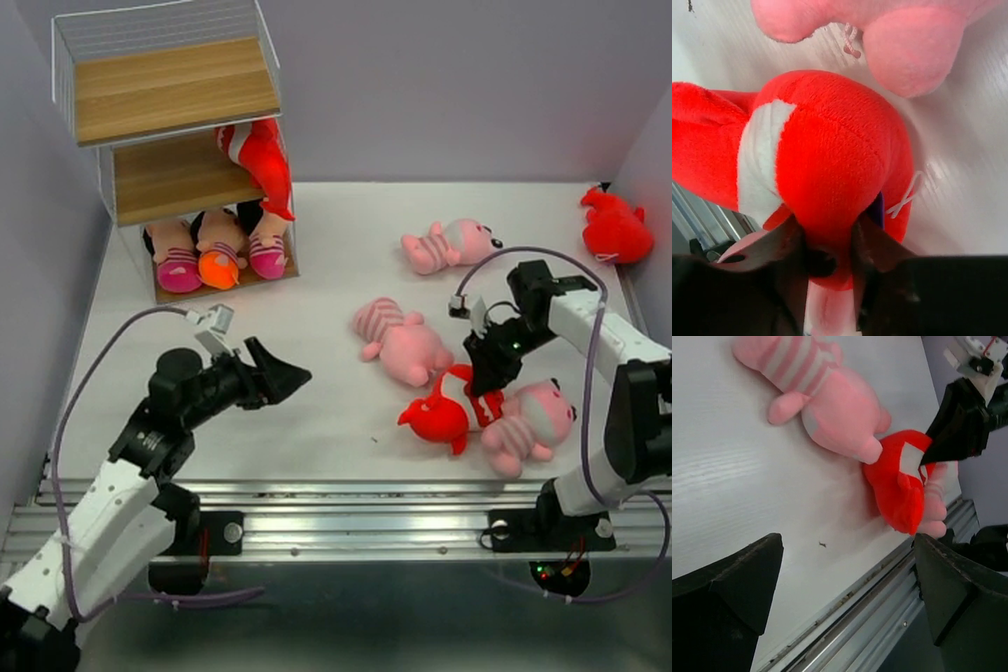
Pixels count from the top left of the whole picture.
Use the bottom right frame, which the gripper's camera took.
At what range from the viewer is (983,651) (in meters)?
0.067

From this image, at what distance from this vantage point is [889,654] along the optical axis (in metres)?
0.409

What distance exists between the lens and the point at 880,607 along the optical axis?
1.350 ft

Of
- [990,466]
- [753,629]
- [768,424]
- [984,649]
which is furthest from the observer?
[990,466]

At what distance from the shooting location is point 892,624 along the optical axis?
424mm

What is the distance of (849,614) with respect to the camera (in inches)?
14.35

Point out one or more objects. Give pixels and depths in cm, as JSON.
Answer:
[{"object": "held shark", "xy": [902, 486], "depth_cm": 35.1}]

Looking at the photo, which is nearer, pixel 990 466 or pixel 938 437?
pixel 938 437

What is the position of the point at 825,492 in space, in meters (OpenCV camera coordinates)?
(-0.019, -0.015, 0.367)

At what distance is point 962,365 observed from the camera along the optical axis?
0.952 ft

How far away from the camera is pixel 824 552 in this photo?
35.0 cm

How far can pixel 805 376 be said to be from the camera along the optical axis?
0.972 feet

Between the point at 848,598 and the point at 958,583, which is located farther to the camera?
the point at 848,598

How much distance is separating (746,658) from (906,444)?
1.072ft

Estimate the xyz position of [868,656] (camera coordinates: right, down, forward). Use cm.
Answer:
(4.0, 21.3, 37.5)

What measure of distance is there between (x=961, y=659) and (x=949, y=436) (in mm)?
330
